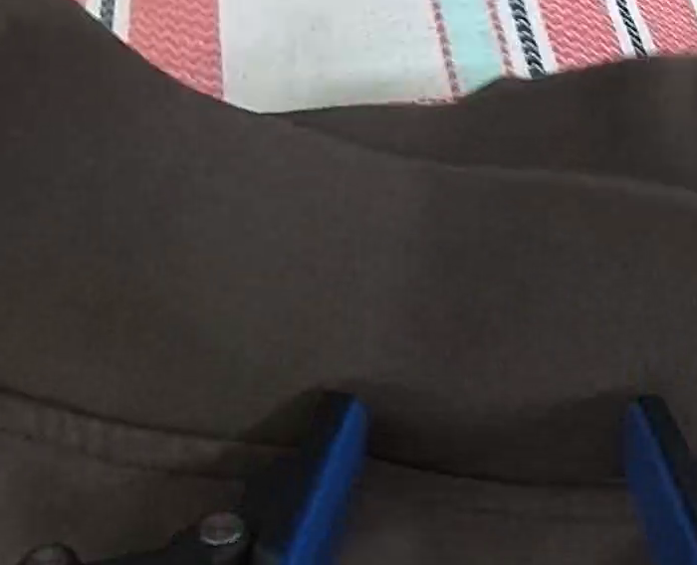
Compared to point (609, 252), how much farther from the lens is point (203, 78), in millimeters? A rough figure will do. 89 mm
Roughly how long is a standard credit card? A standard credit card is about 8.6 cm long.
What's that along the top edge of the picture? A striped woven cloth
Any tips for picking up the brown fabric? Pinch a fold and lift slowly
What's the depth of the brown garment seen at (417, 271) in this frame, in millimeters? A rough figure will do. 131 mm
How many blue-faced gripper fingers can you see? There are two blue-faced gripper fingers.
